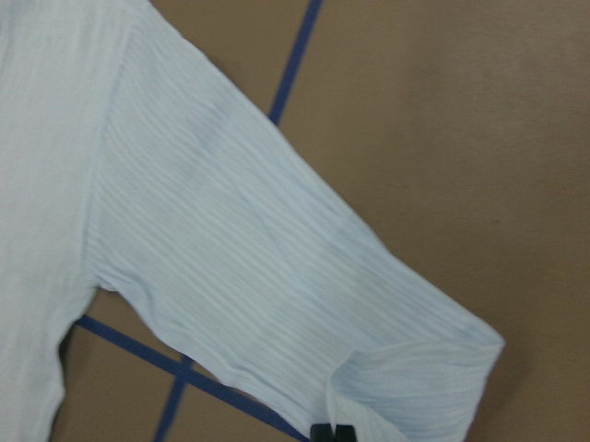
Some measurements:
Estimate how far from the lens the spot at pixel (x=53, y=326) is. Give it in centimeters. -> 31.9 cm
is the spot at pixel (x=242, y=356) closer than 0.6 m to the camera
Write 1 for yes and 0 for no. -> 1
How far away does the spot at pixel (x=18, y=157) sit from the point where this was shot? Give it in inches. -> 13.8 in
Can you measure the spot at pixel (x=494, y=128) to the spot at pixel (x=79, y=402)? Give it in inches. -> 13.5 in
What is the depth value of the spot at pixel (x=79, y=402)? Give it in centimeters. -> 31.3 cm
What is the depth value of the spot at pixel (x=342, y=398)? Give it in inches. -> 9.8 in
